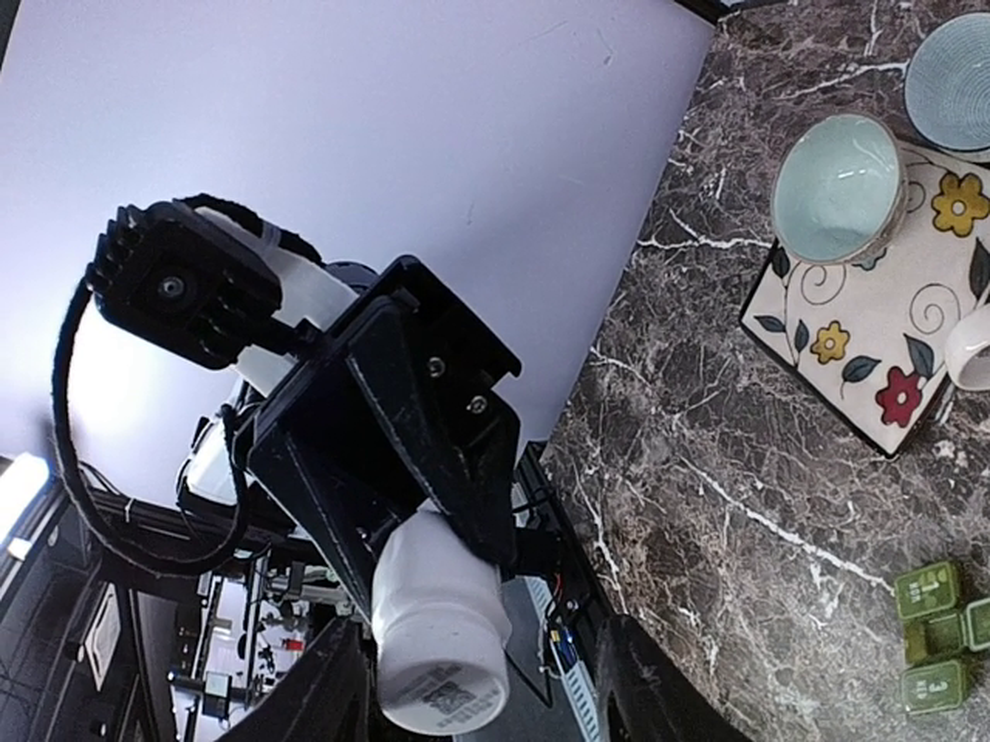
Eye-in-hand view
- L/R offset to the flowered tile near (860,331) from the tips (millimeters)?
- To line the gripper up with the flowered tile near (860,331), it needs to move 278 millimeters to the right.
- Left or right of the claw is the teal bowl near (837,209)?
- Horizontally, the teal bowl near (837,209) is offset from the gripper to the right.
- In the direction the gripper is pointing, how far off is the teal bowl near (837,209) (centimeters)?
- In the gripper's forward direction, the gap from the tips to the teal bowl near (837,209) measures 28.5 centimeters.
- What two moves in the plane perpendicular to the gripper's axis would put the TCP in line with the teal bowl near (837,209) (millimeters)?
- To center the teal bowl near (837,209) on the tool axis, the gripper moves 268 millimeters to the right and 58 millimeters up.
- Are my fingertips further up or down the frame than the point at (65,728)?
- In the frame, the fingertips appear further up.
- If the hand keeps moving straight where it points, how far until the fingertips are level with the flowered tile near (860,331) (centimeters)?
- In the pointing direction, the distance still to close between the jaws and the flowered tile near (860,331) is 24.0 centimeters.
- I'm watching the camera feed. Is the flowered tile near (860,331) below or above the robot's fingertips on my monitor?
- The flowered tile near (860,331) appears above the robot's fingertips in the frame.
